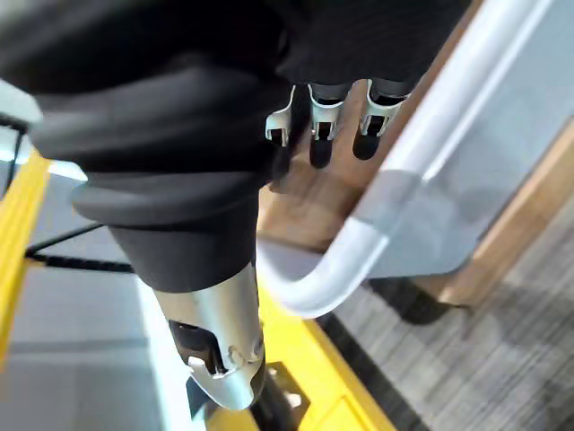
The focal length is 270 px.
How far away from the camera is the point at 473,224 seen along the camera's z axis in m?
0.343

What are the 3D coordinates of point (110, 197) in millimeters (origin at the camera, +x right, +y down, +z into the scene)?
(-36, -6, 58)

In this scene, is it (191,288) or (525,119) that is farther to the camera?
(525,119)

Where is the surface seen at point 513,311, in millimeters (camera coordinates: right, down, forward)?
(424, 157, 488)

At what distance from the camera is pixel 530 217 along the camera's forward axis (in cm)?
39.0

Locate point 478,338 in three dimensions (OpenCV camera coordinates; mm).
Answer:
(384, 219, 521)

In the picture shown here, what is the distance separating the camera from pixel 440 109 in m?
0.162

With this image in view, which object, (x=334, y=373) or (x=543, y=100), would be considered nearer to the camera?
(x=543, y=100)

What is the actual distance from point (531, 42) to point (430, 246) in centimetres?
20.6

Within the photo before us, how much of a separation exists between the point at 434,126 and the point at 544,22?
14.9 cm

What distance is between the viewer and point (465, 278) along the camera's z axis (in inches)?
15.53

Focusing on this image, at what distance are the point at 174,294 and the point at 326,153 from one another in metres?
0.128

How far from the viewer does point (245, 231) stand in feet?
0.241

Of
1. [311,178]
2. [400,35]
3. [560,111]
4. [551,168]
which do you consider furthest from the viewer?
[551,168]

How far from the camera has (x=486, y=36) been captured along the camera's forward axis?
0.151m

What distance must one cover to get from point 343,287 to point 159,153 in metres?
0.183

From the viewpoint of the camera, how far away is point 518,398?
457 mm

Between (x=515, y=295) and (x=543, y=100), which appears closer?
(x=543, y=100)

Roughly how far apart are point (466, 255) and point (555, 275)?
0.222 m

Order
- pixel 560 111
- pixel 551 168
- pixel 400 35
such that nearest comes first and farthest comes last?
pixel 400 35
pixel 560 111
pixel 551 168

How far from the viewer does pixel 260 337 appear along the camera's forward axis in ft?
0.336

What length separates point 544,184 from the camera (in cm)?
36.4

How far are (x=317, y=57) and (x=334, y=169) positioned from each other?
0.177 m
